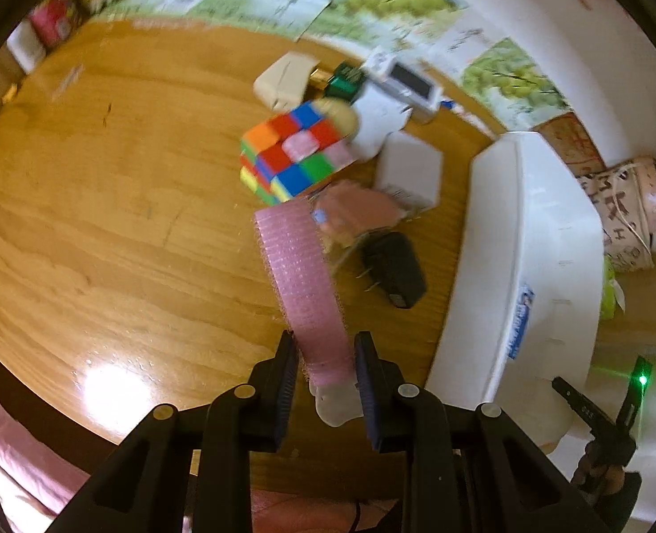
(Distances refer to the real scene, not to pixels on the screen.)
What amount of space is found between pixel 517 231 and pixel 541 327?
0.757 feet

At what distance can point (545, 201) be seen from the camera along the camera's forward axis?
28.2 centimetres

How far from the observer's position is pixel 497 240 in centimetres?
20.4

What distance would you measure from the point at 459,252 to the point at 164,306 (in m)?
0.28

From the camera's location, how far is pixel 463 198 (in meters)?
0.27

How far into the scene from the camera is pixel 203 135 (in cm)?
19.6

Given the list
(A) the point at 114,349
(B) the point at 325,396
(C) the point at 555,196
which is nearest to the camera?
(B) the point at 325,396

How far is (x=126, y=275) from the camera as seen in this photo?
0.567ft

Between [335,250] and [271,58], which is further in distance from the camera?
[271,58]

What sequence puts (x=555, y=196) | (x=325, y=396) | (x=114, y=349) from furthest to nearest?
(x=555, y=196), (x=114, y=349), (x=325, y=396)

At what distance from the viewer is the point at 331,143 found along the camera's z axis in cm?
16.7

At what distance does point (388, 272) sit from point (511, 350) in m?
0.17

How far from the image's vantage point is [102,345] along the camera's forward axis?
16.1 centimetres

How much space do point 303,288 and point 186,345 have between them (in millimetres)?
135

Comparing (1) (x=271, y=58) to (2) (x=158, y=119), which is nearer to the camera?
(2) (x=158, y=119)

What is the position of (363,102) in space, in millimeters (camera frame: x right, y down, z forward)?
(33, -150, 218)

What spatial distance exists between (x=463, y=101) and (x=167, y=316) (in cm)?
41.4

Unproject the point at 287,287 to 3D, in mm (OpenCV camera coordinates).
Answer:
(-16, 8, 107)

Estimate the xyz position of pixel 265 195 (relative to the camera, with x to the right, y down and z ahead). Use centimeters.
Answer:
(-4.6, -5.3, 19.4)

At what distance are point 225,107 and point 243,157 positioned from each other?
8.1cm

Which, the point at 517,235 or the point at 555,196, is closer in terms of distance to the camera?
the point at 517,235

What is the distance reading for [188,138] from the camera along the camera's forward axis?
0.19 m

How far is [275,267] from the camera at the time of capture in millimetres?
105
